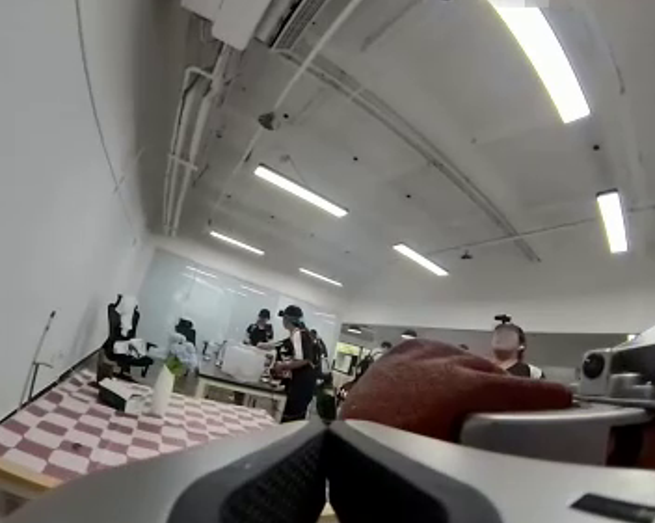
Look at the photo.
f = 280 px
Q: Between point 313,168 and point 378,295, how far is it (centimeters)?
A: Around 307.9 centimeters.
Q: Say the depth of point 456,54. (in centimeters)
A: Around 169.5 centimeters.
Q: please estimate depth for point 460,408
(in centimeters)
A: Point 460,408 sits about 13.0 centimeters away.
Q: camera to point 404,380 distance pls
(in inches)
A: About 6.2 inches from the camera.
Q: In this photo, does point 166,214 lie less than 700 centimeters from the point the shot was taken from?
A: Yes.
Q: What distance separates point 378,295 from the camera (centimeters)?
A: Roughly 566.3 centimeters from the viewpoint.
